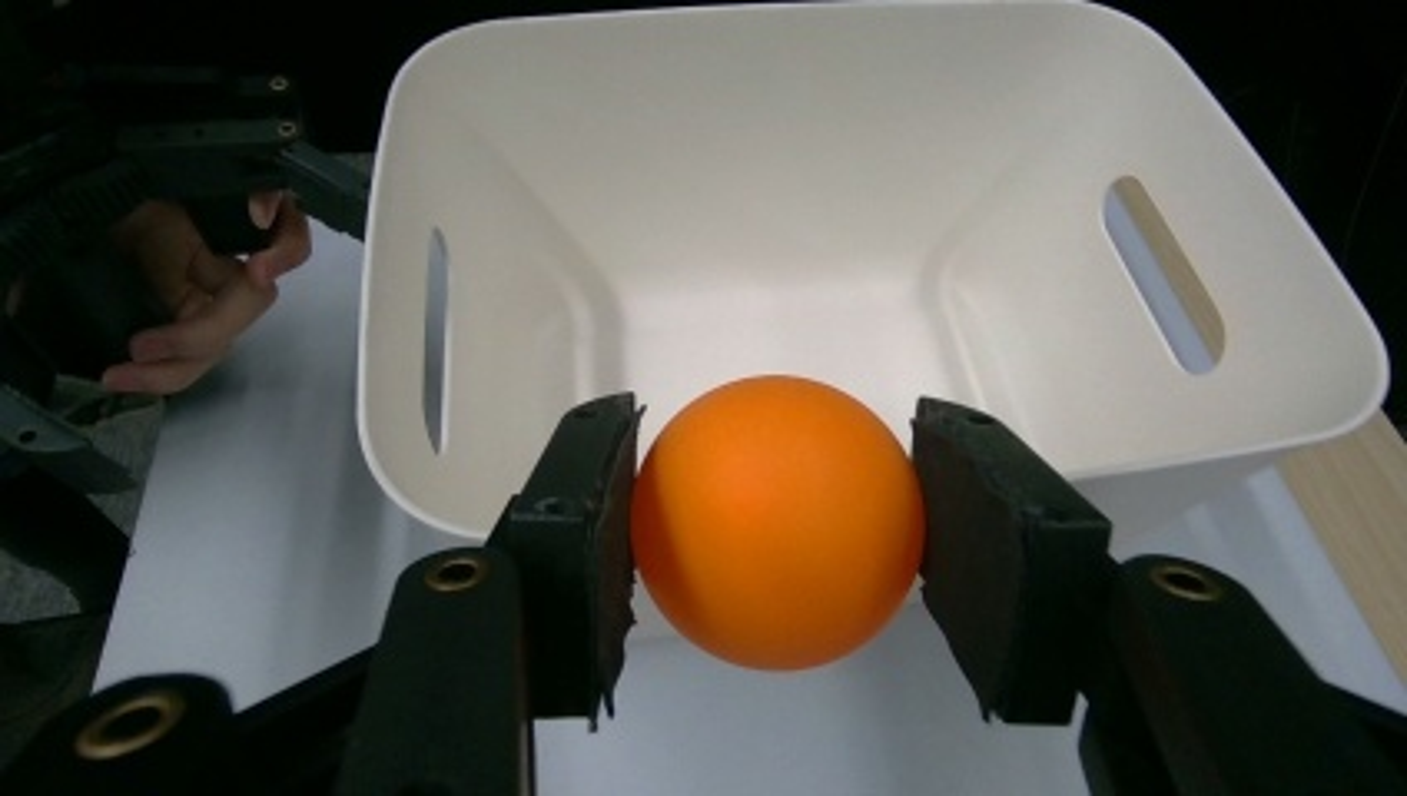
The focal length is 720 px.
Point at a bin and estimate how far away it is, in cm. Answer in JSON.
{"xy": [864, 213], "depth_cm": 33.9}
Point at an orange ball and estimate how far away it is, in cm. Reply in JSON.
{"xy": [778, 519], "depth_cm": 7.1}
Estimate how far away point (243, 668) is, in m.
0.273
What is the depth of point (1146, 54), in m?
0.254
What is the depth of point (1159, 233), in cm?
40.9
